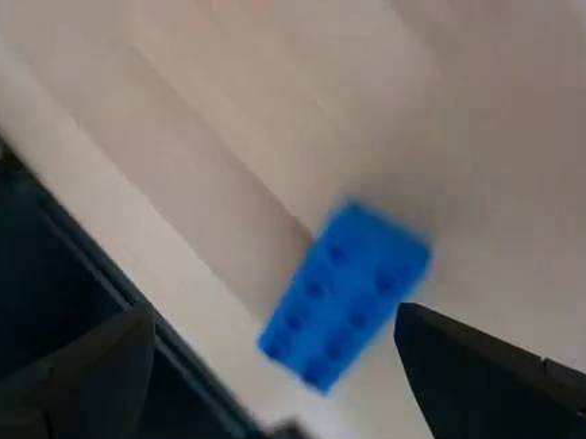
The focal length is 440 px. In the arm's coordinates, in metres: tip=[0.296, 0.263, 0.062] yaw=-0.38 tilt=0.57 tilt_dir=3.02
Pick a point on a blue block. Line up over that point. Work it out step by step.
Blue block: at (347, 314)
Spot straight below the gripper: (337, 244)
Error right in the picture ~ 0.008 m
Error up in the picture ~ -0.023 m
Picture right, in the arm's axes = (cos(yaw), sin(yaw)) = (cos(-0.38), sin(-0.38)) = (0.929, -0.371)
Picture up, in the arm's axes = (-sin(yaw), cos(yaw)) = (0.371, 0.929)
Move = error right * picture right + error up * picture up = 0.008 * (0.929, -0.371) + (-0.023) * (0.371, 0.929) = (-0.001, -0.024) m
Target = tip + move = (0.296, 0.263) + (-0.001, -0.024) = (0.295, 0.239) m
Distance to move = sqrt((-0.001)**2 + (-0.024)**2) = 0.024 m
Lined up before moving (within 0.02 m)? 0.024 >= 0.02, so no
